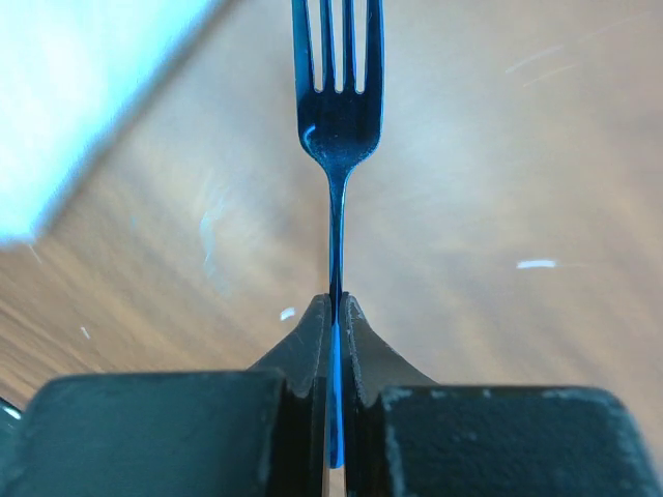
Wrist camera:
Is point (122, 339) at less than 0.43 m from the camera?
Yes
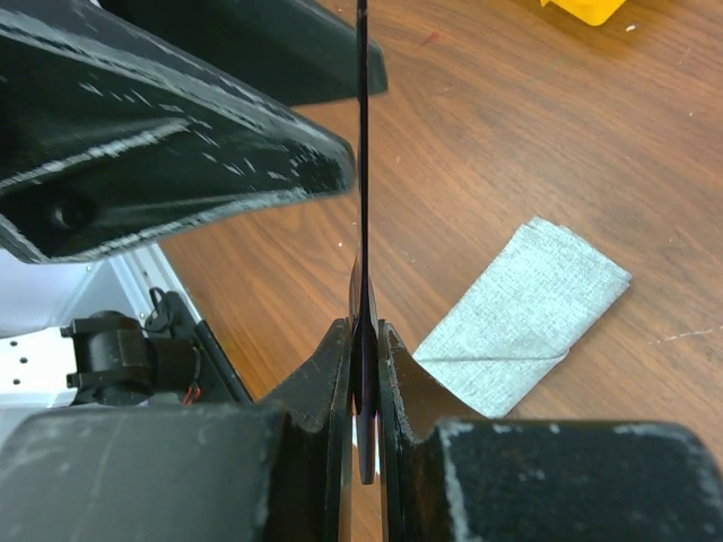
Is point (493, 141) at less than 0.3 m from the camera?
No
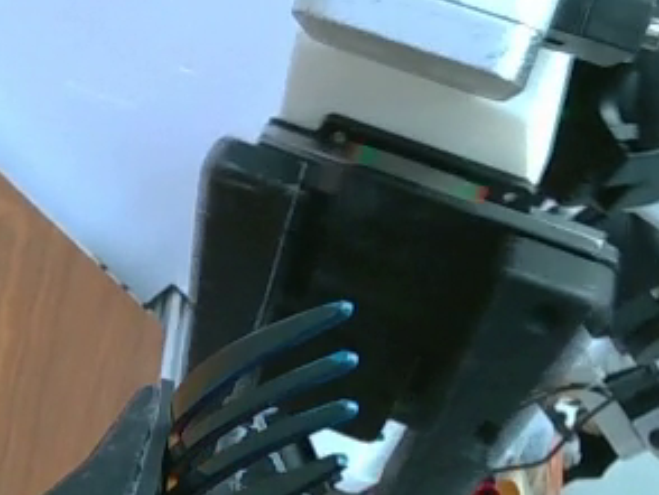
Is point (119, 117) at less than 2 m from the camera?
Yes
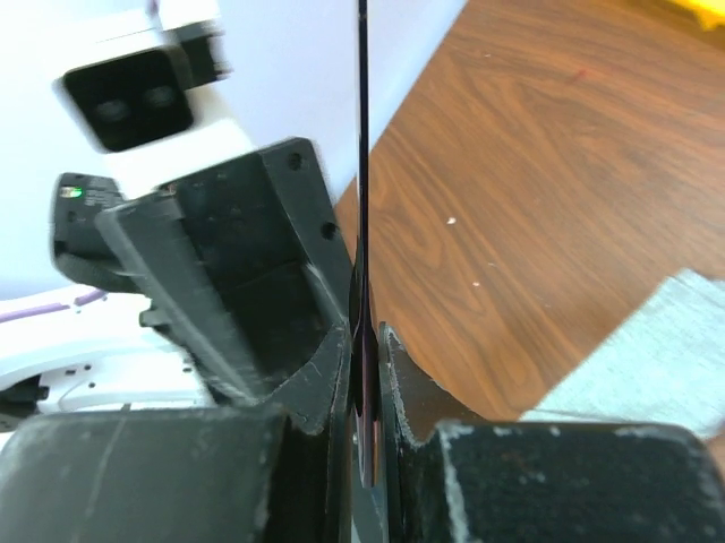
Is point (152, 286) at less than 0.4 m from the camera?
Yes
